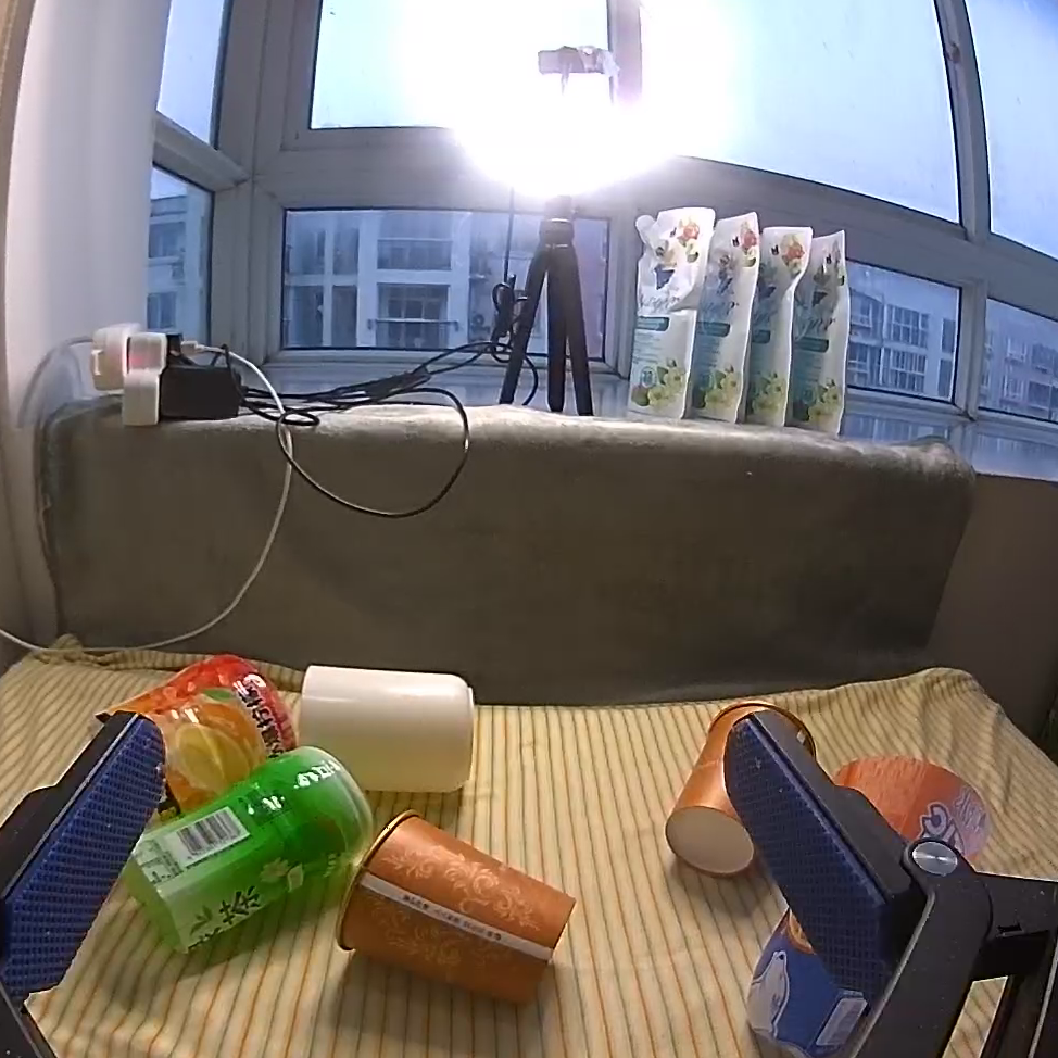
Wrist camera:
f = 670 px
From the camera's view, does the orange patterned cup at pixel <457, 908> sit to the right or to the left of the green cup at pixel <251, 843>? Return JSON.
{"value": "right"}
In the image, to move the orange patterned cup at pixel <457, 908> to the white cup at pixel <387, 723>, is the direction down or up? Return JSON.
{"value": "up"}
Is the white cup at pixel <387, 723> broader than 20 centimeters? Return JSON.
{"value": false}
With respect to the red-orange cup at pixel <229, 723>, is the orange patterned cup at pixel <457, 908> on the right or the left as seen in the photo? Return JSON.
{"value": "right"}
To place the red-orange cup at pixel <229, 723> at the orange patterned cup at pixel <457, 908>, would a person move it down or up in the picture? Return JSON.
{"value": "down"}
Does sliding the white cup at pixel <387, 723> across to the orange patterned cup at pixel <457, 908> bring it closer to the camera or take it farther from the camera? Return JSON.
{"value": "closer"}
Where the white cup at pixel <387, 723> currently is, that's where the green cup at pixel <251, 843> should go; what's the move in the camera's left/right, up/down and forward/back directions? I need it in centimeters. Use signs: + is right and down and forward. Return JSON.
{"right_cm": 5, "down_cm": -3, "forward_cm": 9}
